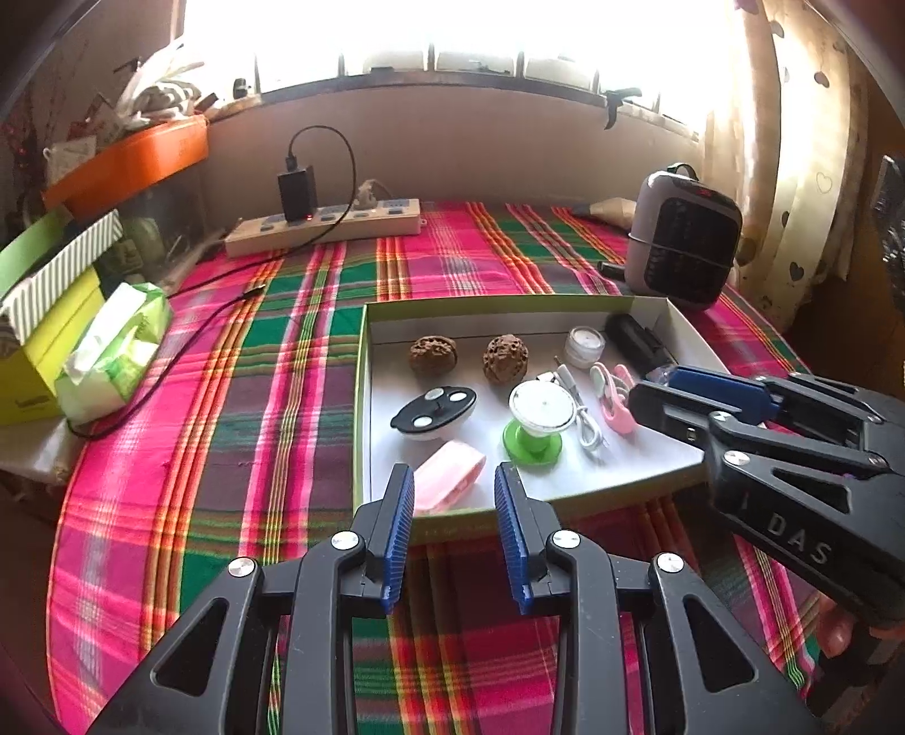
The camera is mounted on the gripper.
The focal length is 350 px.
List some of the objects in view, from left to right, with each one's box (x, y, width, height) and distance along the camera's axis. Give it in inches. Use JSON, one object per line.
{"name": "white power strip", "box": [225, 199, 196, 59], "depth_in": 14.5}
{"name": "shallow cardboard box", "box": [354, 295, 373, 247], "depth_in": 7.0}
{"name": "black oval device", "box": [390, 386, 87, 53], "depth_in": 7.1}
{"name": "brown walnut", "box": [408, 335, 50, 43], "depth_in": 8.0}
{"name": "pink eraser", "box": [414, 440, 72, 75], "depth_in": 5.8}
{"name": "brown walnut", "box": [482, 334, 46, 51], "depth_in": 7.8}
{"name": "white cable", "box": [556, 364, 47, 86], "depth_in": 7.5}
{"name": "gray black speaker", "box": [626, 164, 116, 145], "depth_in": 9.7}

